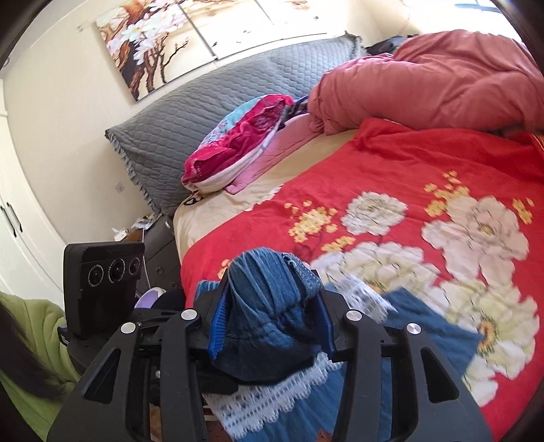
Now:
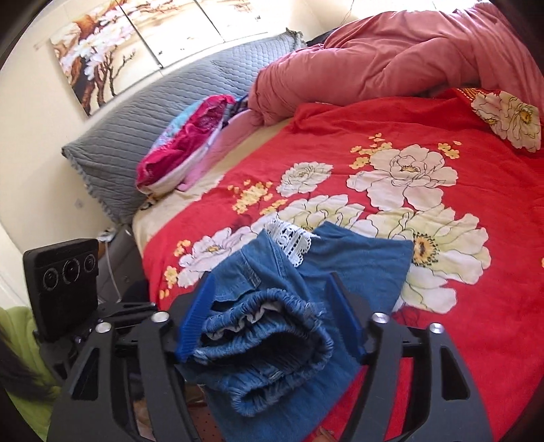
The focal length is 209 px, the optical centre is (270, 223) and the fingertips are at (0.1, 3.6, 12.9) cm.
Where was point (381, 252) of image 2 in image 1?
[453, 342]
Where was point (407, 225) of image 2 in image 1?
[477, 304]
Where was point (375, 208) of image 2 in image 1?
[449, 275]
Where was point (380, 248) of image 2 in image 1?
[453, 338]
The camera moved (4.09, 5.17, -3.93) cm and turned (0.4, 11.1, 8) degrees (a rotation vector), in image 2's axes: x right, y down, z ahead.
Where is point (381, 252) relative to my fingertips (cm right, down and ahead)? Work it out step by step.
Match in image 1: (453, 342)
Lens distortion: too large to triangulate
Depth by eye ≈ 16.2 cm
Right of the camera ≈ 9.6 cm
Down from the camera ≈ 2.5 cm
From the fingertips = (right, down, depth) − fingertips = (9.6, 2.5, 16.2) − (0.1, 3.6, 12.9) = (9.5, -1.1, 3.3) cm
Between the fingers? no
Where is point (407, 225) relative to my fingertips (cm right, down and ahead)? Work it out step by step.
Match in image 1: (477, 304)
Lens distortion: too large to triangulate
Depth by eye ≈ 19.5 cm
Right of the camera ≈ 15.1 cm
Down from the camera ≈ 0.2 cm
From the fingertips = (right, down, depth) − fingertips = (15.1, 0.2, 19.5) − (0.1, 3.6, 12.9) = (15.0, -3.4, 6.6) cm
Between the fingers? no
